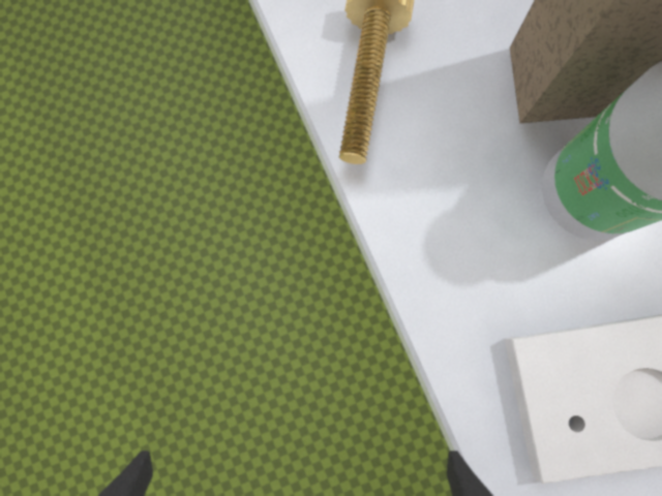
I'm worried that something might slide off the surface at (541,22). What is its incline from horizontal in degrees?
90
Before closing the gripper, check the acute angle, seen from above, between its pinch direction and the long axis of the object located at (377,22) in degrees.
80
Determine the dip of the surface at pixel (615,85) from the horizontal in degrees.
90
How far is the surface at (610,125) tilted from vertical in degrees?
1
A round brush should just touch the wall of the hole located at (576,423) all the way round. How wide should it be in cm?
0.6
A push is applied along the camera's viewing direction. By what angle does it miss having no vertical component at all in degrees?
80
